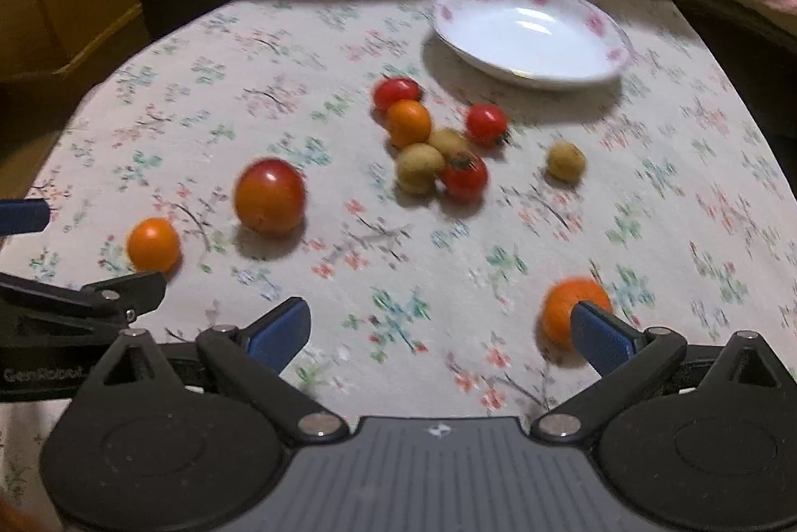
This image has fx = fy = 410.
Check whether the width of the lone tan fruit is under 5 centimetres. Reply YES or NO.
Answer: YES
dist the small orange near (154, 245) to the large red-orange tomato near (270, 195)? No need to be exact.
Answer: 7 centimetres
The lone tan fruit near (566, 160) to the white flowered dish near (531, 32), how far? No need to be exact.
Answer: 18 centimetres
